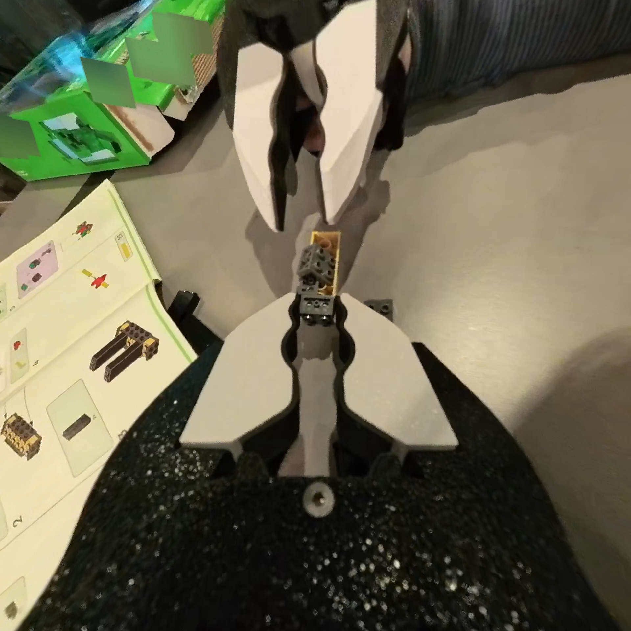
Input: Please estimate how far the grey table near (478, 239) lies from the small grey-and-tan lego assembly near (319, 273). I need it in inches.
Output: About 4.0 in apart.
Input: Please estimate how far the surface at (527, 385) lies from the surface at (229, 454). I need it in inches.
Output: About 5.2 in apart.
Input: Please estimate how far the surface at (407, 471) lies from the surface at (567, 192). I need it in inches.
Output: About 7.4 in apart.
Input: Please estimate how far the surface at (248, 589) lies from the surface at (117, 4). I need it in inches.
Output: About 47.1 in apart.
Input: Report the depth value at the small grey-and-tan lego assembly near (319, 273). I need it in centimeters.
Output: The depth is 13.0 cm.
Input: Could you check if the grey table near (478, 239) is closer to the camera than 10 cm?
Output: No
